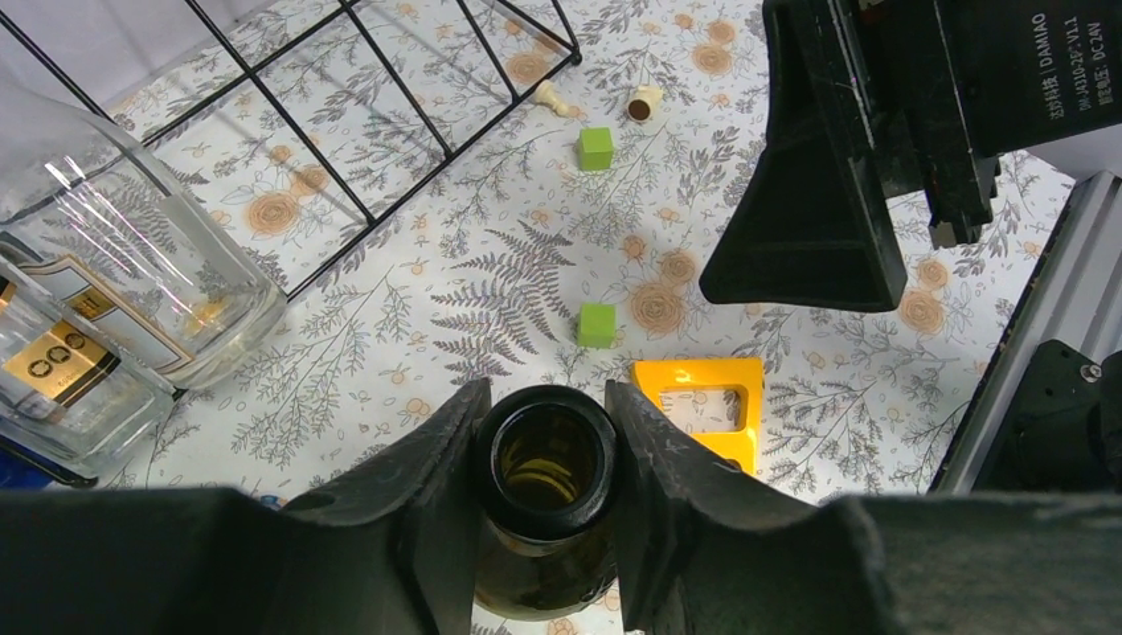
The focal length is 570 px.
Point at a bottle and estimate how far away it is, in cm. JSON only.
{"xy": [114, 238], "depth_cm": 30.6}
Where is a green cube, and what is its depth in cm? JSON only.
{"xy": [597, 314], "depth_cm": 41.3}
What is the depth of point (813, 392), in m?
0.43
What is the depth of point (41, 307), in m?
0.30
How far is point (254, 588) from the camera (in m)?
0.03
